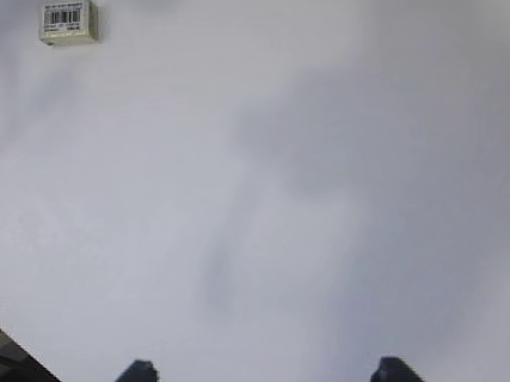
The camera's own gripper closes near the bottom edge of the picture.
<question>How far am I from the eraser, measured at the fingertips?
a) 62.2 cm
b) 30.1 cm</question>
<answer>b</answer>
